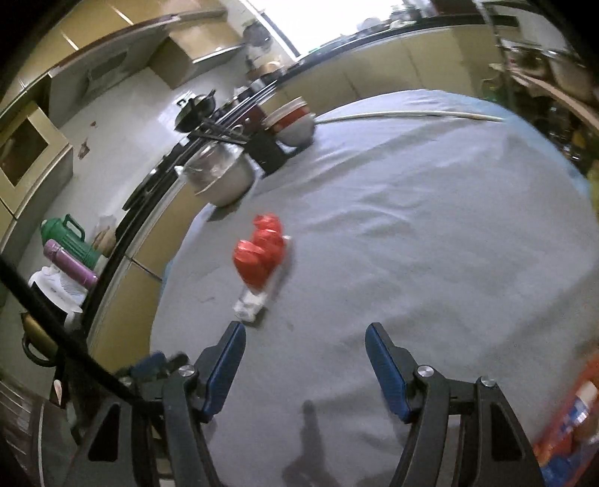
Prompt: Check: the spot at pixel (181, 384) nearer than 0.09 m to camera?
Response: Yes

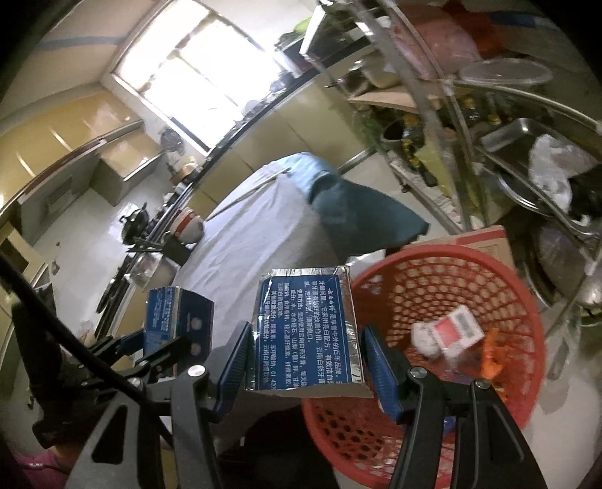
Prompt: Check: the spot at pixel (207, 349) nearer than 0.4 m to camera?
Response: Yes

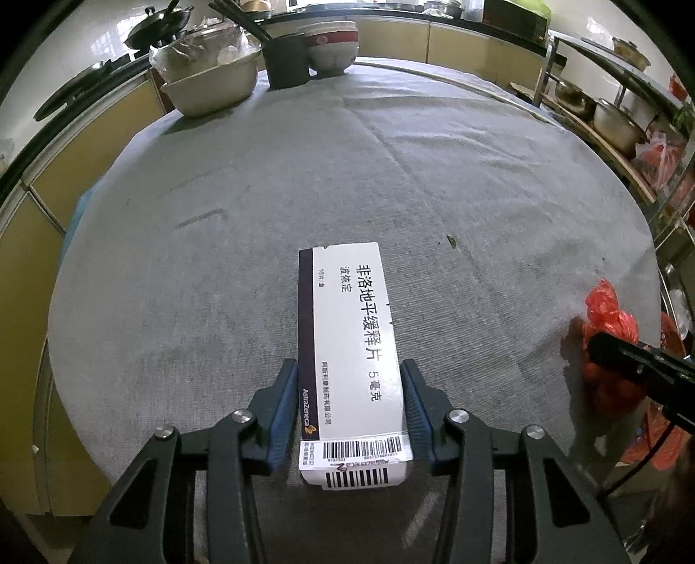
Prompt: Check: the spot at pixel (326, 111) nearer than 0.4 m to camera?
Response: Yes

